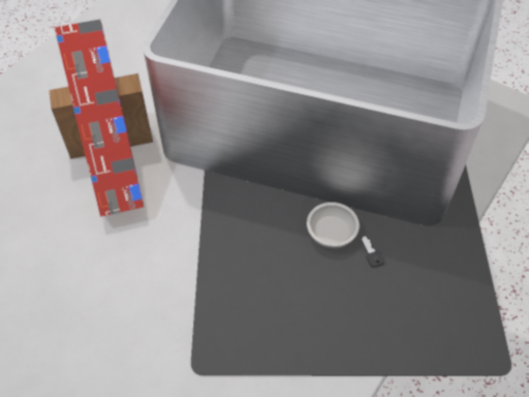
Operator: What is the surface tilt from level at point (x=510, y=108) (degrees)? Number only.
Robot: 0
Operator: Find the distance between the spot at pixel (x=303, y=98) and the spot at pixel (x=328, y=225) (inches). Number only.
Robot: 6.9
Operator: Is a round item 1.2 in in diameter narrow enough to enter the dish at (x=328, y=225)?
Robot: yes
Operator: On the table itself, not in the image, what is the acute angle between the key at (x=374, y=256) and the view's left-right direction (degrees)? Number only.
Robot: 71
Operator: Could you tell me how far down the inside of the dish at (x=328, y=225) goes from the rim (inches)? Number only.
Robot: 0.5
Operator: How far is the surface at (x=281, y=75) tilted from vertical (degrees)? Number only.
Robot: 90
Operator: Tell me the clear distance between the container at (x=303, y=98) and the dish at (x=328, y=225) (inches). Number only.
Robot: 0.5
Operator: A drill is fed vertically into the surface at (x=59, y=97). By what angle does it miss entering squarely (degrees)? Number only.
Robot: 0
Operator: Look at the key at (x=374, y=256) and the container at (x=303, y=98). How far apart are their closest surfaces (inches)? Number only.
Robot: 1.5
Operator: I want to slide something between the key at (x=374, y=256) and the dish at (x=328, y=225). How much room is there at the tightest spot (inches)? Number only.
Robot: 0.4
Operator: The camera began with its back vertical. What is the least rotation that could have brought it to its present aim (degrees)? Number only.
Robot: 54
